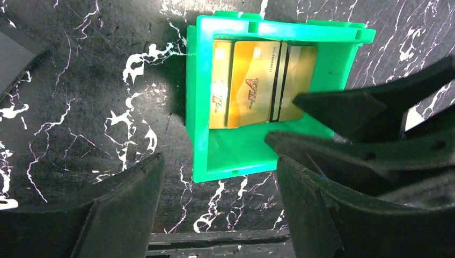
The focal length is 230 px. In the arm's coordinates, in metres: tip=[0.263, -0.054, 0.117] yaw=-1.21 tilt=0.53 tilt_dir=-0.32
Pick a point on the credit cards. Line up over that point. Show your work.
Credit cards: pixel (257, 83)
Going straight down, the gripper lands at: (208, 141)
Gap right in the picture ≈ 0.069 m
Gap up in the picture ≈ 0.022 m
Picture right, in the arm's axes = (cos(yaw), sin(yaw)) = (cos(-1.21), sin(-1.21)) = (0.353, -0.936)
Picture up, in the arm's axes = (-sin(yaw), cos(yaw)) = (0.936, 0.353)
Move = gap right * picture right + gap up * picture up = 0.069 * (0.353, -0.936) + 0.022 * (0.936, 0.353) = (0.045, -0.057) m
New position = tip + move = (0.263, -0.054) + (0.045, -0.057) = (0.308, -0.111) m
Distance to move = sqrt(0.045^2 + (-0.057)^2) = 0.073 m
Lined up to begin with (within 0.02 m)? 0.073 >= 0.02, so no
